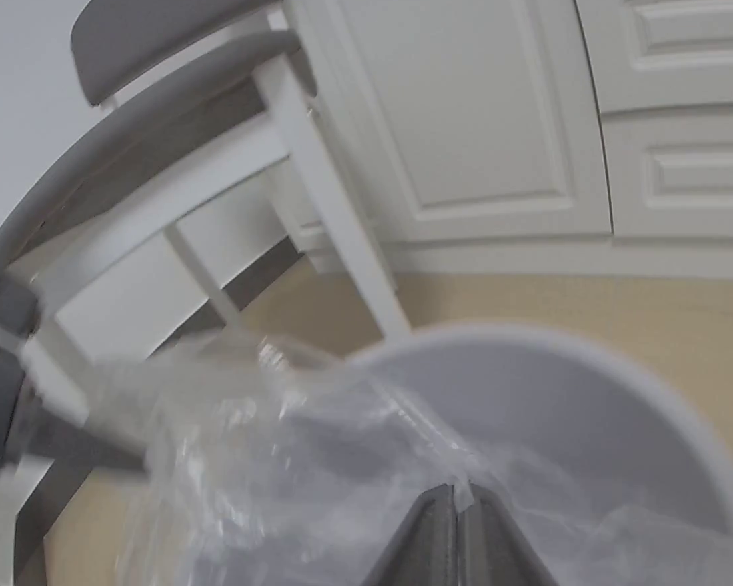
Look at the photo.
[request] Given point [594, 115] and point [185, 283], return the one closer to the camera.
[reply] Point [594, 115].
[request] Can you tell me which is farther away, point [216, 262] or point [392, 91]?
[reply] Point [216, 262].
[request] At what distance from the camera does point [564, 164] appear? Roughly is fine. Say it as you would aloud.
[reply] Forty-one centimetres.
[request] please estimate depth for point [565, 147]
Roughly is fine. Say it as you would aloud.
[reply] Forty centimetres.
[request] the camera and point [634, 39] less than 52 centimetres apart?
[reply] Yes.
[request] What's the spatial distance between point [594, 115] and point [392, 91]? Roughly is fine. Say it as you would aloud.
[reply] Thirty-one centimetres.
